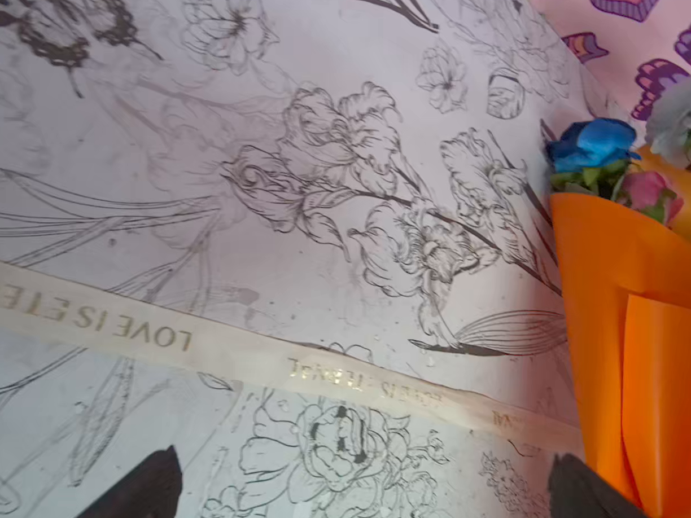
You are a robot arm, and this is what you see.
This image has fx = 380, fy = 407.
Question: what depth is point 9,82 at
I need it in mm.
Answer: 181

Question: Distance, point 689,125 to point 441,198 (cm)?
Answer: 18.9

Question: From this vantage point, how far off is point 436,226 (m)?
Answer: 0.289

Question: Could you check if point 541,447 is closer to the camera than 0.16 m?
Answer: no

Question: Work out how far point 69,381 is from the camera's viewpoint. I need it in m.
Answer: 0.174

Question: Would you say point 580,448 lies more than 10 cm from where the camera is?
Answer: yes

